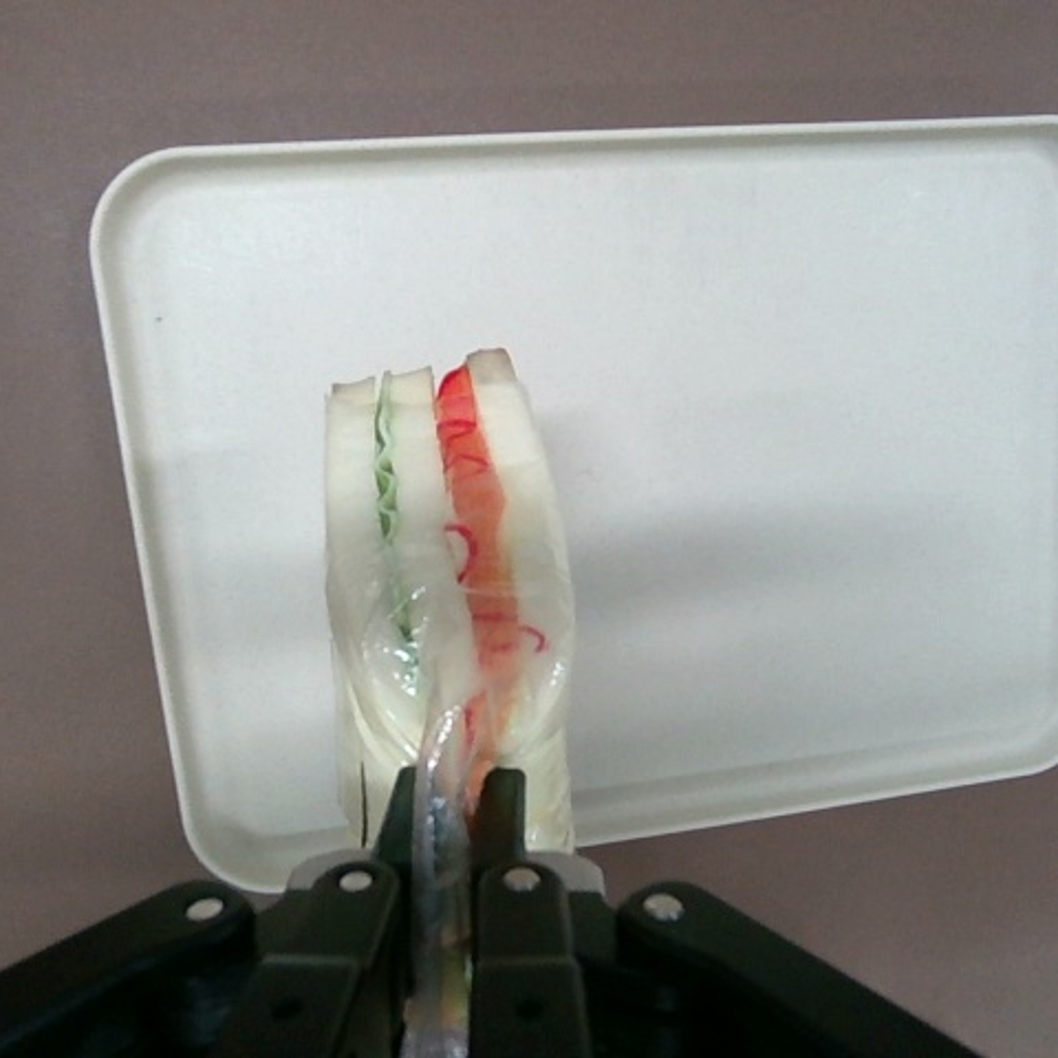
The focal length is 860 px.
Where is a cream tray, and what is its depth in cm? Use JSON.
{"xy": [810, 397], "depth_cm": 33.3}
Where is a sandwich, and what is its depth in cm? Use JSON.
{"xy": [450, 600], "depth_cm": 16.6}
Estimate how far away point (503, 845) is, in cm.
13.0
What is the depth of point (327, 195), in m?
0.294
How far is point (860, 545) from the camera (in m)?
0.347
